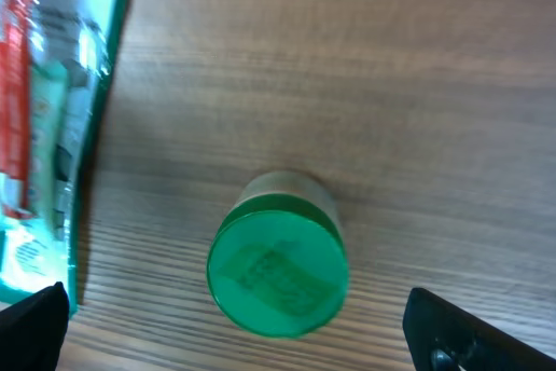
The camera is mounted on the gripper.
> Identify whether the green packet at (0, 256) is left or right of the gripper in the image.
Looks like left.
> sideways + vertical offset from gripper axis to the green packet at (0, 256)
Move the gripper 7.6 in to the left and 4.1 in down.
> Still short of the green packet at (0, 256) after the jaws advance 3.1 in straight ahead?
yep
